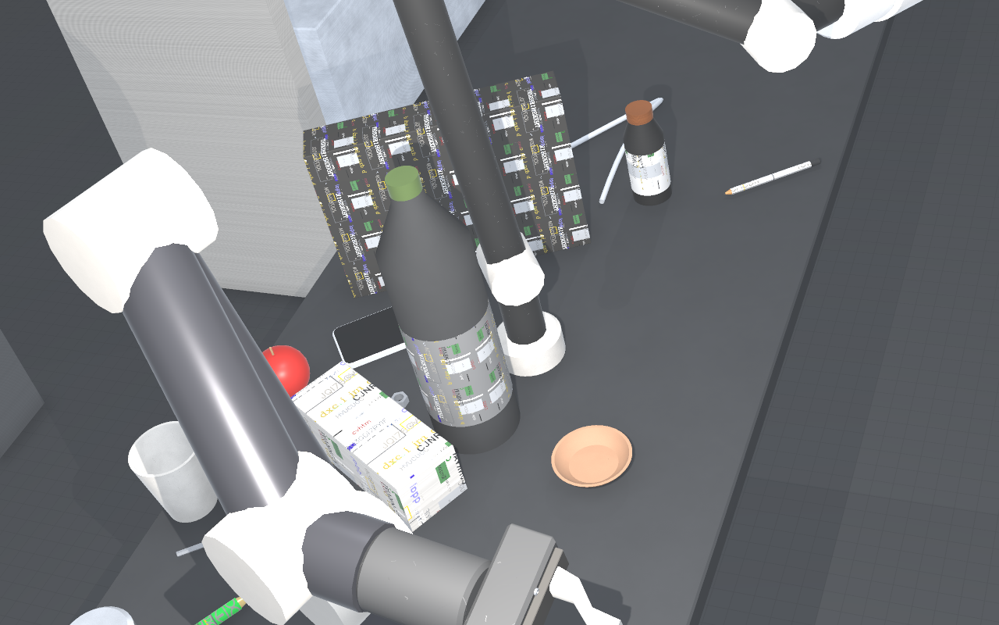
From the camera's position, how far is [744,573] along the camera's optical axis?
6.840 feet

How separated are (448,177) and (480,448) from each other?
31.0cm

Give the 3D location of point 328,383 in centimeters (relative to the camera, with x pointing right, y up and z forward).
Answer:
(-17.1, -7.2, 138.7)

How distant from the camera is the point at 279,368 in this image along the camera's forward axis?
1440 mm

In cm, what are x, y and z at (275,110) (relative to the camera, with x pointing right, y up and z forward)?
(-39.8, 35.9, 245.8)

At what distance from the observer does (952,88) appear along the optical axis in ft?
9.447

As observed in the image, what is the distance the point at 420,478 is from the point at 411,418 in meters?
0.071

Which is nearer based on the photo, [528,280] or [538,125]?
[528,280]

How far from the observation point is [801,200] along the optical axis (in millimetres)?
1550

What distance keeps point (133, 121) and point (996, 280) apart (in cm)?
161.0

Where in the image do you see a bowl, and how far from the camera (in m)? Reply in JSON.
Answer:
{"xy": [591, 456], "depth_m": 1.324}

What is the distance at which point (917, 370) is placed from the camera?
2.317 meters

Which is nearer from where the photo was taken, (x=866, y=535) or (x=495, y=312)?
(x=495, y=312)

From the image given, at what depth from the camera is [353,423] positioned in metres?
1.338

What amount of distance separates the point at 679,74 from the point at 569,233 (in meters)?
0.355

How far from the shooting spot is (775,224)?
1.529m

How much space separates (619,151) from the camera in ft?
5.511

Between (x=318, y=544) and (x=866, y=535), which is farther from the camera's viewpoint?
(x=866, y=535)
